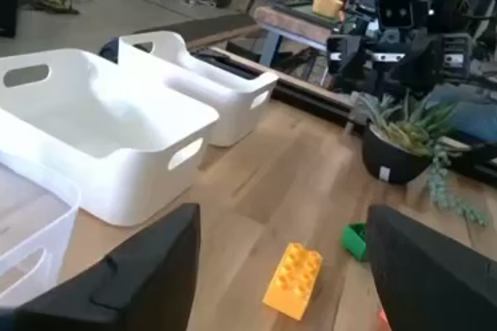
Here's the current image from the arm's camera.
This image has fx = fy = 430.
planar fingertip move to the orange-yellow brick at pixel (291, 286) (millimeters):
right 20 and down 153
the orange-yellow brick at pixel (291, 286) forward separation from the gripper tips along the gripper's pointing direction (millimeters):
177
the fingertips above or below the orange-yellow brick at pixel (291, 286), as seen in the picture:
above
